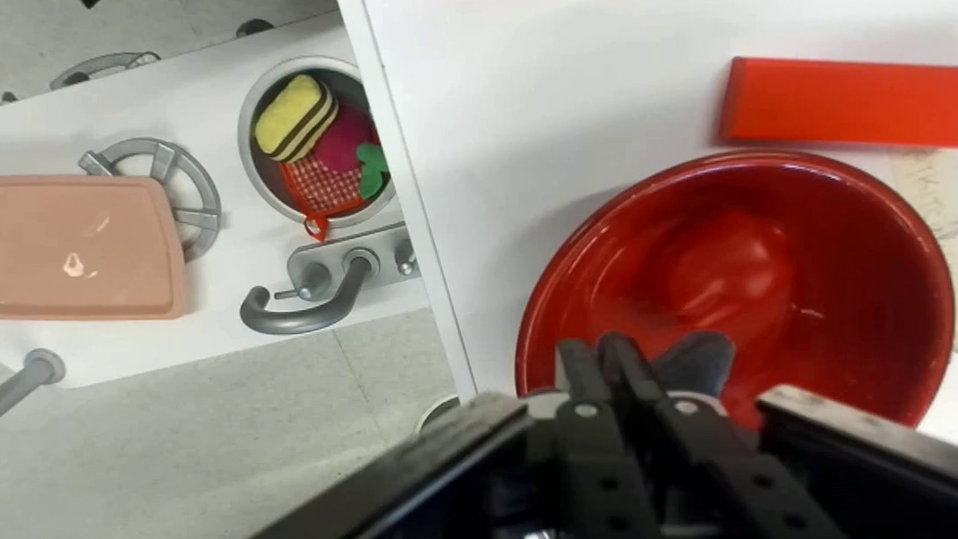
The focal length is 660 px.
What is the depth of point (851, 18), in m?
0.242
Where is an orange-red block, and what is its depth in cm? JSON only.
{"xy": [860, 102], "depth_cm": 24.0}
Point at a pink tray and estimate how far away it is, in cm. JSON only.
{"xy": [64, 244], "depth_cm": 64.4}
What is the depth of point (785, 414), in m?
0.122
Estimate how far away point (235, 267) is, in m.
0.679
